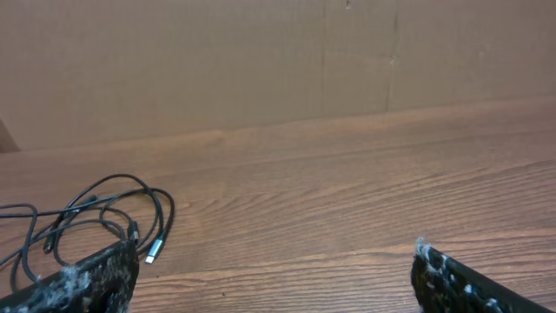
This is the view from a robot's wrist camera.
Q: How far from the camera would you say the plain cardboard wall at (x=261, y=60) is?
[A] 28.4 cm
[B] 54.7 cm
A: [B] 54.7 cm
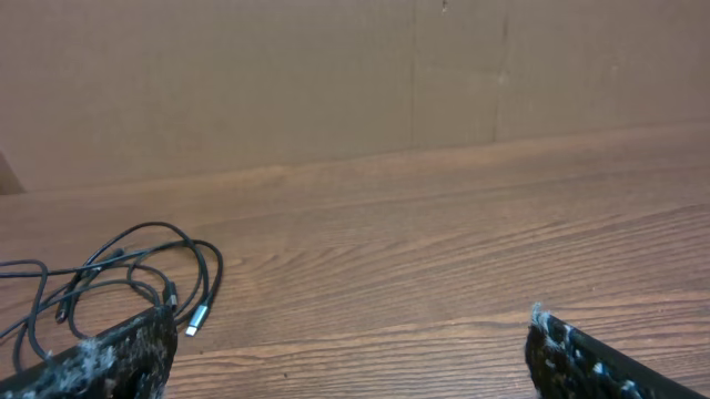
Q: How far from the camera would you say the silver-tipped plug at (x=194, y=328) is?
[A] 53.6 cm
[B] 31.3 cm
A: [B] 31.3 cm
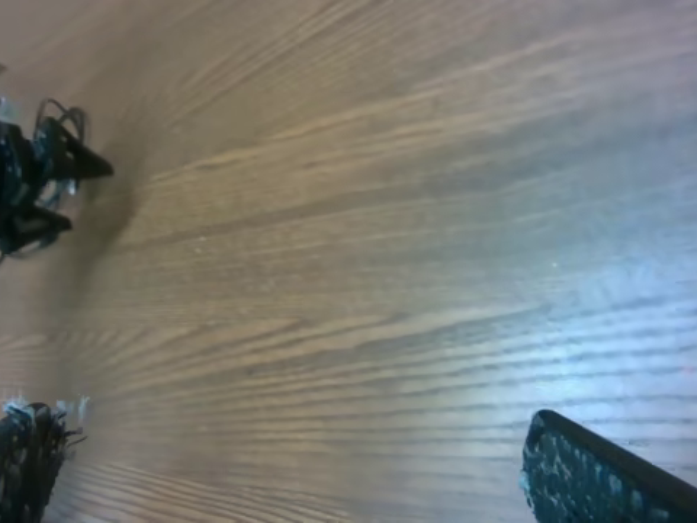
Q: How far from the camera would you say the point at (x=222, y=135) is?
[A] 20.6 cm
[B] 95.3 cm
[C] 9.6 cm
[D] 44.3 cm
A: [D] 44.3 cm
